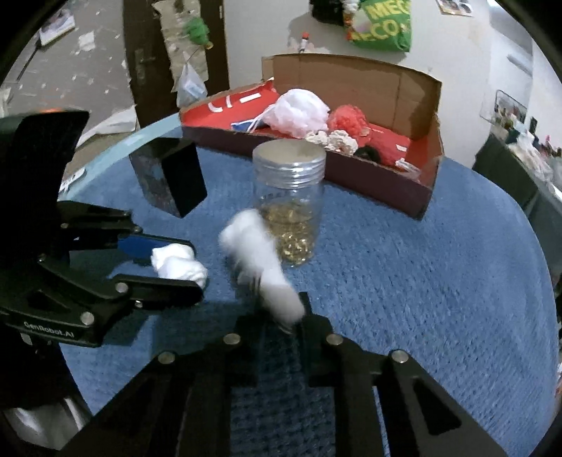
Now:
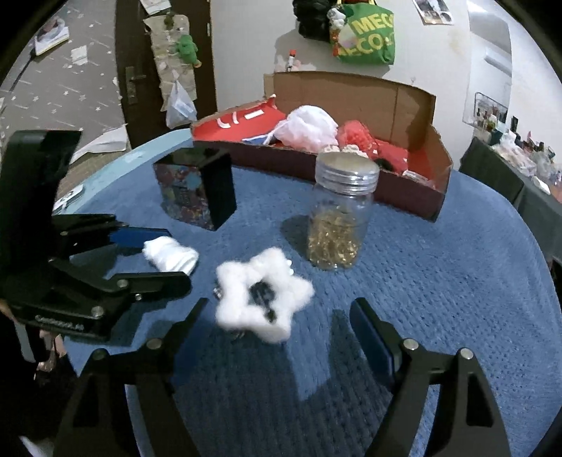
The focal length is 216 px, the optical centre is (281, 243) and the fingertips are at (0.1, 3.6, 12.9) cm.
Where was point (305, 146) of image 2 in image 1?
[291, 131]
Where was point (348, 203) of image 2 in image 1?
[292, 196]
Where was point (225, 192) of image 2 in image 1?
[191, 181]
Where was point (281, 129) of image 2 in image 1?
[269, 114]
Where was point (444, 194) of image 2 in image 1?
[431, 189]
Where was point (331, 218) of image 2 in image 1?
[281, 211]
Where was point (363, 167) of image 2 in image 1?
[305, 158]
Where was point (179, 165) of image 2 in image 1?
[147, 156]
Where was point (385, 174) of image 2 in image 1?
[360, 163]
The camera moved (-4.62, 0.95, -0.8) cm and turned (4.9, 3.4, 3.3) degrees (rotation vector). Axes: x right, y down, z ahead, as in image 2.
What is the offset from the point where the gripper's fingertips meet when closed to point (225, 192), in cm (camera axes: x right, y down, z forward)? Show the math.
In image 1: (191, 181)
Lens distortion: too large to triangulate
Depth by eye ≈ 18.9 cm
Right of the camera ≈ -5.1 cm
Down from the camera ≈ -4.7 cm
Offset = (right, down, depth) − fingertips = (-5.1, -4.7, 18.9) − (0.1, 3.6, 12.9) = (-5.2, -8.3, 6.0) cm
Between the fingers? no
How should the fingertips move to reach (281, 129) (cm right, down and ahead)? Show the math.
In image 1: (269, 114)
Lens distortion: too large to triangulate
Depth by eye ≈ 29.5 cm
Right of the camera ≈ 0.0 cm
Down from the camera ≈ -17.3 cm
Offset = (right, down, depth) − fingertips = (0.0, -17.3, 29.5) − (0.1, 3.6, 12.9) = (-0.1, -20.9, 16.6) cm
Between the fingers? no
